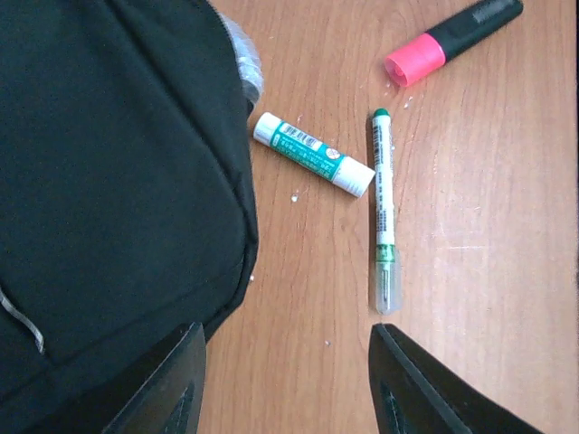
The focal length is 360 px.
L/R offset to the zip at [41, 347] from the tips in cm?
10.4 cm to the left
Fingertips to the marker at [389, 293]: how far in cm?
Roughly 13.8 cm
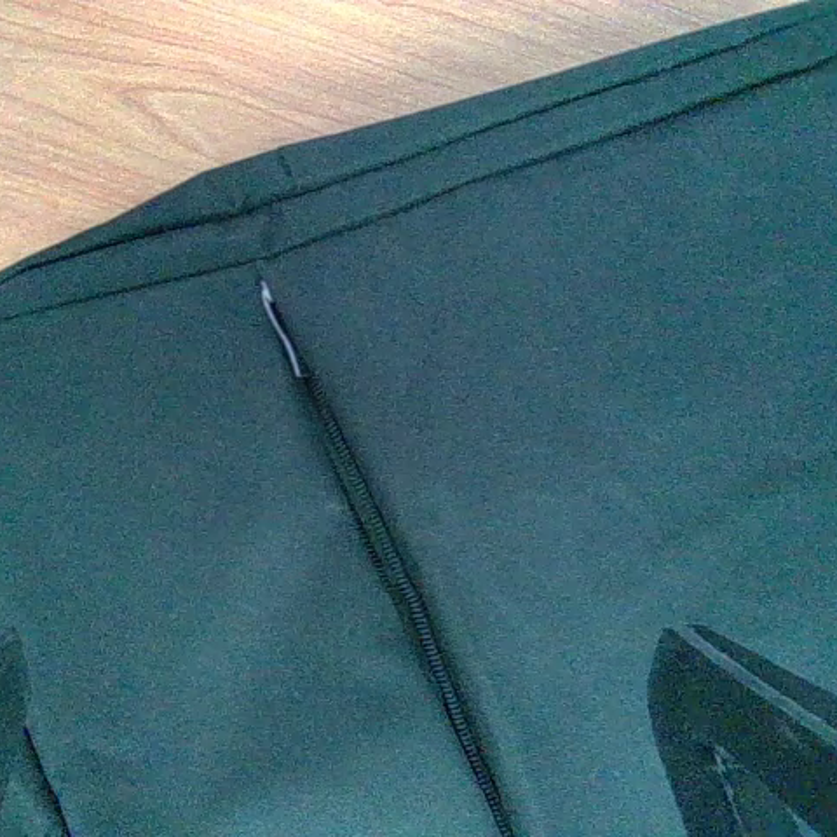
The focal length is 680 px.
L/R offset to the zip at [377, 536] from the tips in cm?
1.2 cm to the right
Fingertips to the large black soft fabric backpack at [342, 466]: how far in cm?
Roughly 11.6 cm
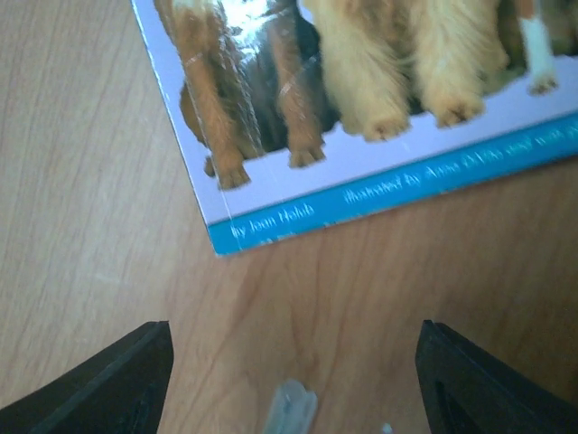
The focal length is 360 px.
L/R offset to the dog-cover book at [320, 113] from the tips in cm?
0.8 cm to the right
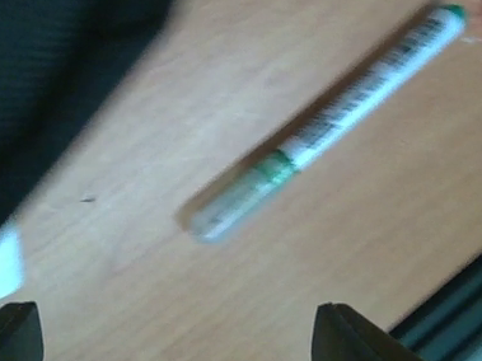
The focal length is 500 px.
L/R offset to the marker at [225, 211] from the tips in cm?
1.7 cm to the right
